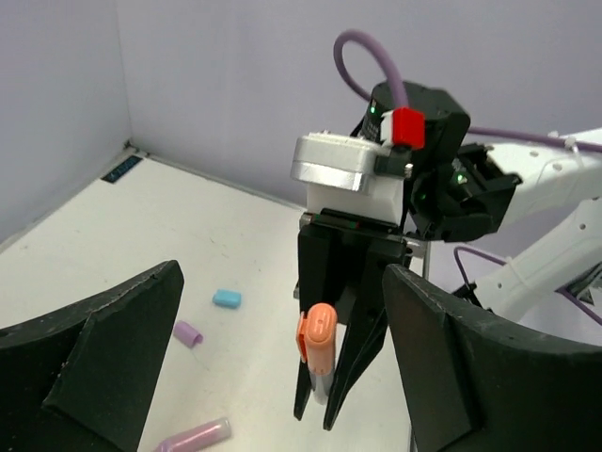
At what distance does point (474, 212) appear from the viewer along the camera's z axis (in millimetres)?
302

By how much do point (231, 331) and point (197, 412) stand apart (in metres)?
0.13

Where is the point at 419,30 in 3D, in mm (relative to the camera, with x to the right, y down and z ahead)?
(199, -314, 579)

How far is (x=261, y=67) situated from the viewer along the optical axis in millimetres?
697

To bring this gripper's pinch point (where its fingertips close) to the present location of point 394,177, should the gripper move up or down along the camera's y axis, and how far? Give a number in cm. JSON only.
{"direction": "up", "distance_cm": 4.4}

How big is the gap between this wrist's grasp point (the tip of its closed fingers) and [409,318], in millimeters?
55

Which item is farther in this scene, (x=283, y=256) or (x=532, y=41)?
(x=283, y=256)

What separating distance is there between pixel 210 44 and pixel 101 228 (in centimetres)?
40.2

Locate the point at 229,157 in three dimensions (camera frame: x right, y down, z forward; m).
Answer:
(-0.148, -0.165, 0.851)

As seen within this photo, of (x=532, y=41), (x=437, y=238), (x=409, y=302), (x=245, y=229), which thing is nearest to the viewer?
(x=409, y=302)

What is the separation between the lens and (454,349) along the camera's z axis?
0.274 ft

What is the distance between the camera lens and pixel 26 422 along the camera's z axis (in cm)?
6.8

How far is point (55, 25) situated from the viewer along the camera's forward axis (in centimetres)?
60.1

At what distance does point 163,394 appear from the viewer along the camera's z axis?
49.6 cm

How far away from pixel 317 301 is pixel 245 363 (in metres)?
0.36

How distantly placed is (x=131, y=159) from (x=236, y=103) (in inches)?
11.14

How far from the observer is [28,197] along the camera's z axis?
2.177 ft

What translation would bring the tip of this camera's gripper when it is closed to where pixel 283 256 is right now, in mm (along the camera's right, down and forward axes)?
(-15, 35, 562)

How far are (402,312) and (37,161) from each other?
2.442 ft

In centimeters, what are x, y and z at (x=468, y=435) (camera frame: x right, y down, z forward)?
(3.7, 4.4, 7.8)

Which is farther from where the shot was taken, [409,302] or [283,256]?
[283,256]

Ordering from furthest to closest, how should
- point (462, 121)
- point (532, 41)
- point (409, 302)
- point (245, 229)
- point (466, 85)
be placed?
point (245, 229) → point (466, 85) → point (532, 41) → point (462, 121) → point (409, 302)

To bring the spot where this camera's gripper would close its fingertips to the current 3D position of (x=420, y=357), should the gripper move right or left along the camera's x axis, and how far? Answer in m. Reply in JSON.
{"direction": "right", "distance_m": 0.042}

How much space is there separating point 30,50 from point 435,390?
0.73 metres

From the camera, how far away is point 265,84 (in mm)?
716

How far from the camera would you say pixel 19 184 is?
0.64 meters
